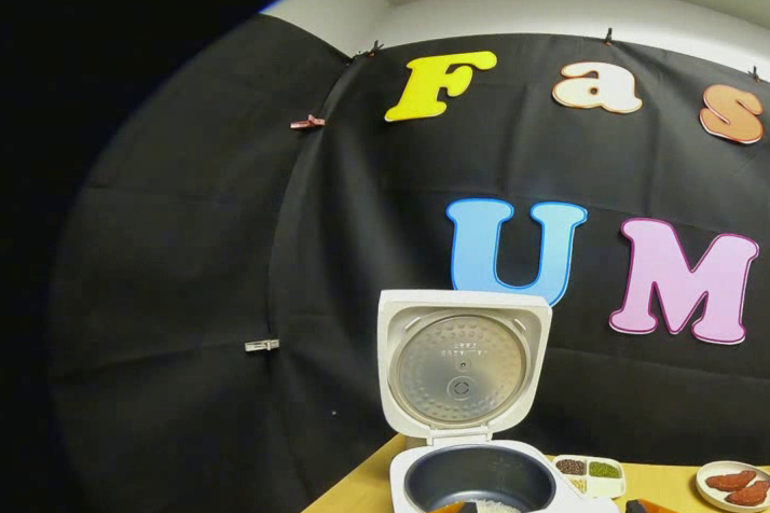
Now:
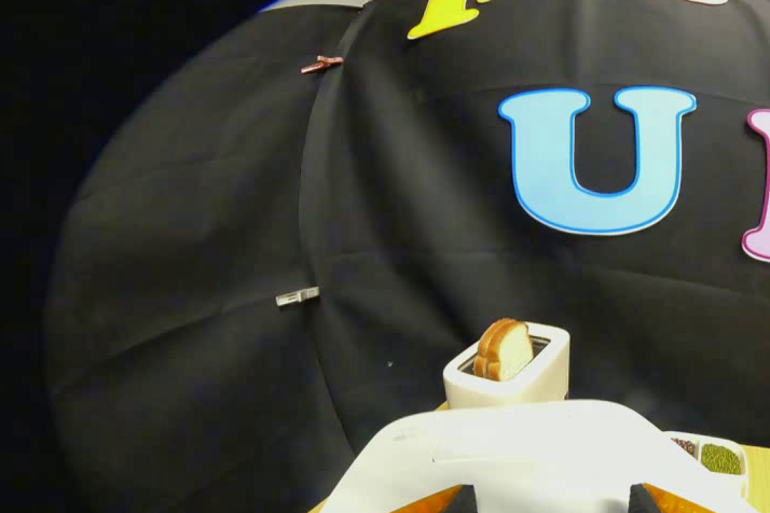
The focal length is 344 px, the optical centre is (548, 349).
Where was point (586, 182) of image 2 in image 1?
[503, 277]
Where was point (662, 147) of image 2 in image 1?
[558, 252]
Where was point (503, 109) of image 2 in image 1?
[450, 211]
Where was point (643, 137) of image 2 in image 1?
[546, 244]
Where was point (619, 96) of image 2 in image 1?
[534, 209]
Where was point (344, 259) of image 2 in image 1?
[303, 318]
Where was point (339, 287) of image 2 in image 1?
[295, 342]
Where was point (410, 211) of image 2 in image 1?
[368, 286]
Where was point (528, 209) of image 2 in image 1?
hidden
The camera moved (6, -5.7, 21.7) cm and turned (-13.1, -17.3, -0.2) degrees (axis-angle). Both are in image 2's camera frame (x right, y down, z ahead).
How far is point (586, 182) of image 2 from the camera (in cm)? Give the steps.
In image 1: (503, 277)
Lens distortion: too large to triangulate
Depth by eye ≈ 47.8 cm
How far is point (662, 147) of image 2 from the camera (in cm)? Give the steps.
In image 1: (558, 252)
Lens distortion: too large to triangulate
Depth by eye ≈ 41.5 cm
